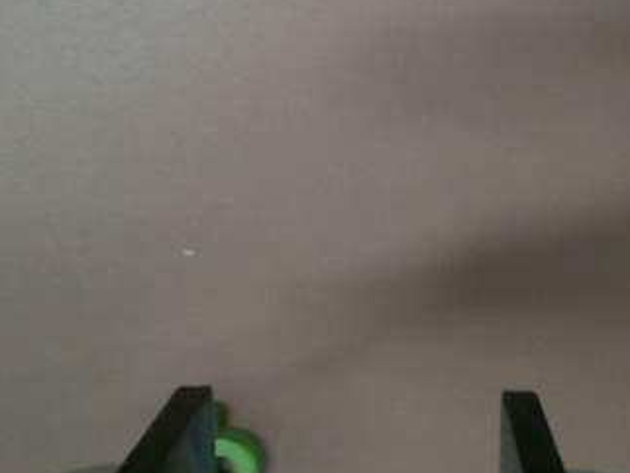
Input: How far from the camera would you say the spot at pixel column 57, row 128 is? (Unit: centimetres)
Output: Approximately 24.5 cm.
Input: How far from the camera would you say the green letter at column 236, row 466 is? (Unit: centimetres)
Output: Approximately 27.2 cm.
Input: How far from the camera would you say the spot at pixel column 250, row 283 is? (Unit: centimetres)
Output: Approximately 25.1 cm.
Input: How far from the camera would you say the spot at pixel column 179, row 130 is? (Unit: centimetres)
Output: Approximately 23.8 cm.
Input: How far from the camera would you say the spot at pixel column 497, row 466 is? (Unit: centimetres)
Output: Approximately 25.8 cm.
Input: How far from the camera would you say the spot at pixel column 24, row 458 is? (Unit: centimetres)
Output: Approximately 28.9 cm.
